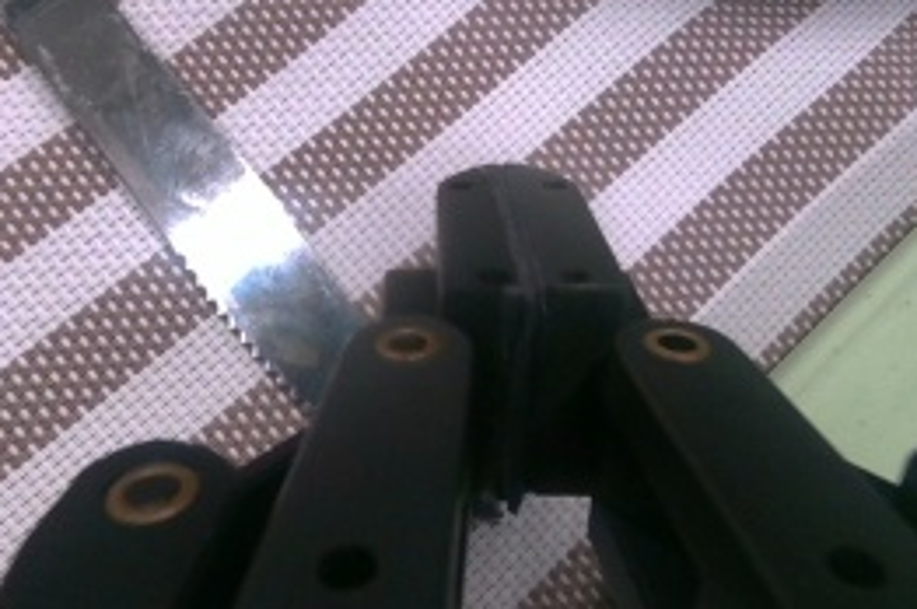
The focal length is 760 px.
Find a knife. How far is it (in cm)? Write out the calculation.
Pixel: (222, 222)
Edges: (103, 147), (181, 88)
Apparent size = √((181 − 103)² + (147 − 88)²) = 98 px
True size ≈ 1.4 cm
Distance from the camera = focal length × true size / apparent size = 760 × 1.4 / 98 = 10.9 cm
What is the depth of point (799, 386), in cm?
10.9
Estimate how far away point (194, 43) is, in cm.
11.1
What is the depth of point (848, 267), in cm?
11.7
